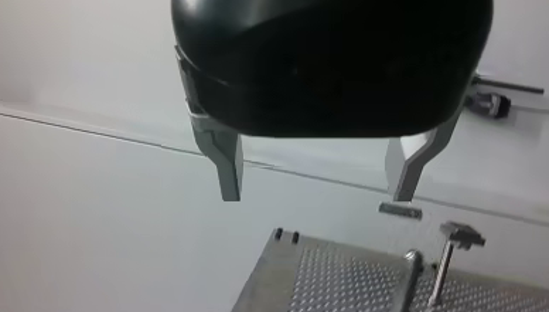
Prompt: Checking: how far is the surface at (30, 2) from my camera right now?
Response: around 1.52 metres

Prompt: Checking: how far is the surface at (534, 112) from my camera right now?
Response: around 1.31 metres

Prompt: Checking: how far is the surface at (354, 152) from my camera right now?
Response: around 1.35 metres

